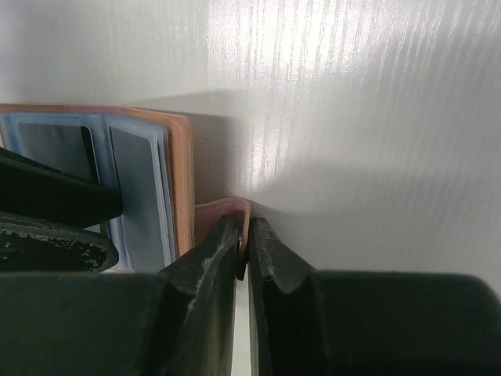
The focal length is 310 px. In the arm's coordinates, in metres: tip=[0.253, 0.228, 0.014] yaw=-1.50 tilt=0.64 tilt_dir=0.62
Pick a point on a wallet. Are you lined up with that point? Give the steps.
Wallet: at (135, 152)
Where the gripper would land if lowered vertically: (247, 219)
Offset right in the image ≈ -0.054 m
Offset up in the image ≈ 0.033 m
Image right, in the arm's axes = (cos(yaw), sin(yaw)) = (cos(-1.50), sin(-1.50)) = (0.071, -0.997)
Image up, in the arm's axes = (-sin(yaw), cos(yaw)) = (0.997, 0.071)
Move = offset right · image right + offset up · image up = -0.054 · (0.071, -0.997) + 0.033 · (0.997, 0.071) = (0.029, 0.056) m
Target = tip + move = (0.253, 0.228) + (0.029, 0.056) = (0.282, 0.284) m
Distance to move = √(0.029² + 0.056²) = 0.063 m
Lined up (within 0.02 m)? 0.063 ≥ 0.02, so no
